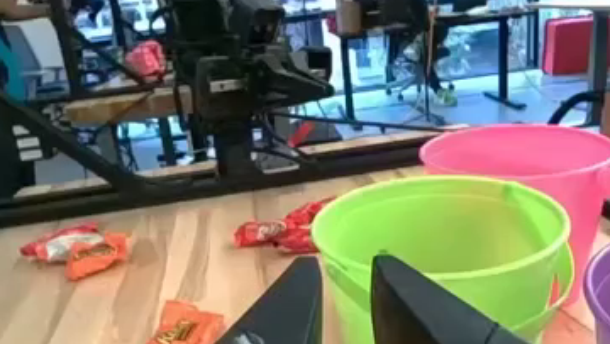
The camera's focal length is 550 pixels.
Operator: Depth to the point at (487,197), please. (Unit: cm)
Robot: 37.4 cm
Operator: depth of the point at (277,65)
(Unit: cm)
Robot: 57.3 cm
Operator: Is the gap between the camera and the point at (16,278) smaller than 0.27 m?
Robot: No
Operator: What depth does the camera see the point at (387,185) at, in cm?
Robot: 39.1 cm
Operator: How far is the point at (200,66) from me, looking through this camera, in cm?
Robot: 54.1 cm
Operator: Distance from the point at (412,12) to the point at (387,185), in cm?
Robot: 426.4 cm
